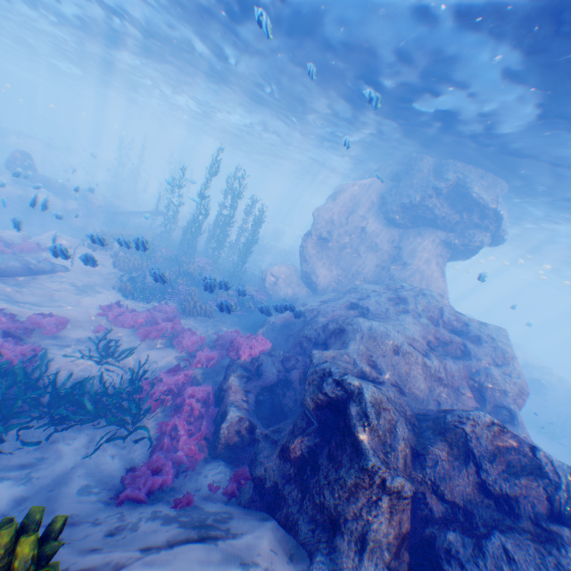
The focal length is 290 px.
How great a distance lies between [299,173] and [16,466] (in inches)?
1670

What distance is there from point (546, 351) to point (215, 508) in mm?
91401

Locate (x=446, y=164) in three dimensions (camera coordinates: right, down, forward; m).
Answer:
(9.37, -7.03, 16.61)

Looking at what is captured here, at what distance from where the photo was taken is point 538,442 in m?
19.0

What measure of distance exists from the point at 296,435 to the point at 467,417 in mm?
3348

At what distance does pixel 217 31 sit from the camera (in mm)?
13078

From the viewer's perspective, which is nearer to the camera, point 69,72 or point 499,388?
point 499,388

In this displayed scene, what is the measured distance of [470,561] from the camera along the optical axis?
408 cm

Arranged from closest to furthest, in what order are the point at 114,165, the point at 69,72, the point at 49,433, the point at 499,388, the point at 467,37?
the point at 49,433 < the point at 467,37 < the point at 499,388 < the point at 69,72 < the point at 114,165

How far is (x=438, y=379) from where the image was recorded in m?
8.60

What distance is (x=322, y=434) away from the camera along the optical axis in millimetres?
5520

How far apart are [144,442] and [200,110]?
101 feet

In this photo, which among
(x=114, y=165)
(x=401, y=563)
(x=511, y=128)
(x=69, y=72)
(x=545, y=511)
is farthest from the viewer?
(x=114, y=165)

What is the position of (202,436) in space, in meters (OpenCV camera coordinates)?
(-2.13, 3.87, 7.30)

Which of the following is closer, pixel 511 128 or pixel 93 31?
pixel 511 128

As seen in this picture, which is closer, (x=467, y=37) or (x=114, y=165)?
(x=467, y=37)

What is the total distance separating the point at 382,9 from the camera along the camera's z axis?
27.3 ft

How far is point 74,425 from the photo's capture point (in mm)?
6812

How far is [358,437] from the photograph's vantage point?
184 inches

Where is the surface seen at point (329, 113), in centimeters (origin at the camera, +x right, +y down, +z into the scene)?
(263, -1024, 1702)

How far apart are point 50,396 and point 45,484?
2077 millimetres

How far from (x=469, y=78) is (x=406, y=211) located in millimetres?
7966

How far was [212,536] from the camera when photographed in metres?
3.82
